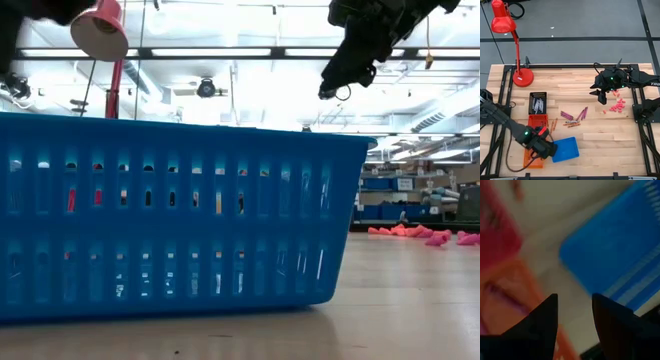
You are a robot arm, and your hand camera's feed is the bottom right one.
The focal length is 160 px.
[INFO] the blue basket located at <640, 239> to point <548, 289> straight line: 14.6 centimeters
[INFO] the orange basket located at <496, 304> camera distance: 19.1 centimeters
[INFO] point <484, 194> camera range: 15.9 centimeters
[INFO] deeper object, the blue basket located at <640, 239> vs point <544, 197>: the blue basket located at <640, 239>
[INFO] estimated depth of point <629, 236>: 22.5 centimeters
